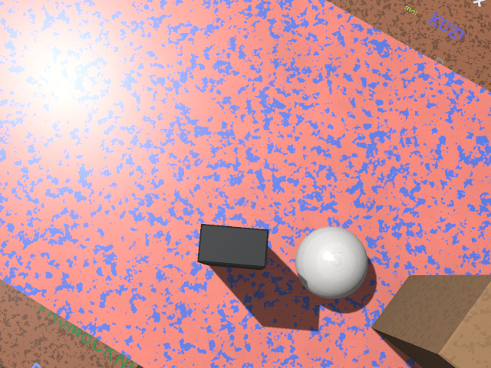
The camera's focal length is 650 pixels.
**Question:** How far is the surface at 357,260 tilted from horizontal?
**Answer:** about 39°

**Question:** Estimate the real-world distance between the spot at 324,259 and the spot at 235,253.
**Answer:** about 71 millimeters

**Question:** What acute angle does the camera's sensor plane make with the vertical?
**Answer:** about 82°

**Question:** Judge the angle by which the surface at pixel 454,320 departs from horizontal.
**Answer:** about 90°

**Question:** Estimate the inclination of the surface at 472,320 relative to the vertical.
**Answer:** about 90°

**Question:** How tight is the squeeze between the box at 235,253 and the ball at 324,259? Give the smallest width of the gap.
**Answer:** about 18 millimeters

